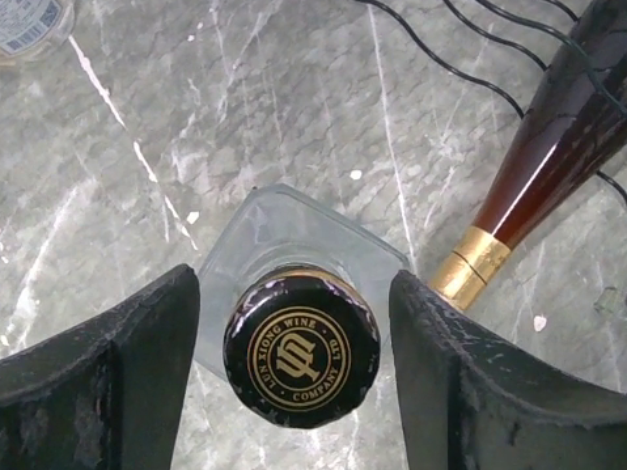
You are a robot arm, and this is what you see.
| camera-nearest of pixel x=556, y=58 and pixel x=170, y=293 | pixel x=170, y=293 |
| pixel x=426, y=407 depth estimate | 100 mm |
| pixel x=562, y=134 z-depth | 329 mm |
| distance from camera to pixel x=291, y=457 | 375 mm |
